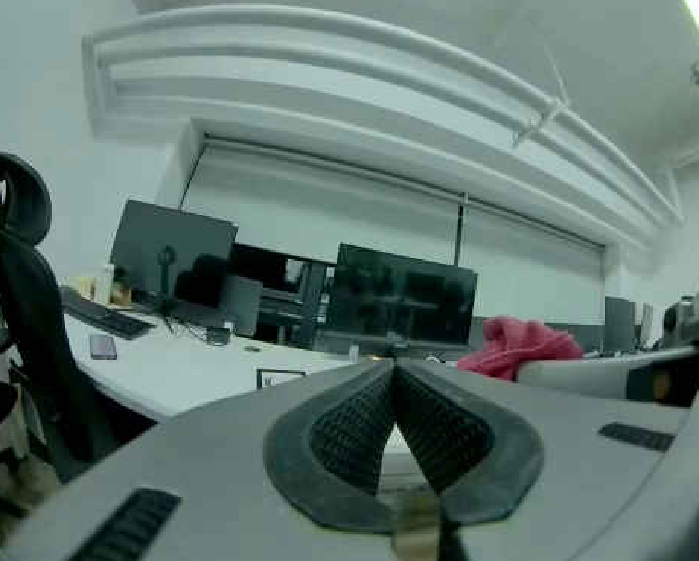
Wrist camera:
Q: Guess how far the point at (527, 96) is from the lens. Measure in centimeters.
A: Depth: 63.0 centimeters.
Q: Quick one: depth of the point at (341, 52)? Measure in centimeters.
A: The camera is 73.1 centimeters from the point at (341, 52).
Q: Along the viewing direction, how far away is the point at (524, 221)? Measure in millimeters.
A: 1327 millimeters, roughly.
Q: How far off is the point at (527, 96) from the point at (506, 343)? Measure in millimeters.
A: They're about 1195 millimeters apart.
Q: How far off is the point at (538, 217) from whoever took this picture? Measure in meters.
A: Approximately 1.290 meters.
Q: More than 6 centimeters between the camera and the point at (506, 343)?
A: yes
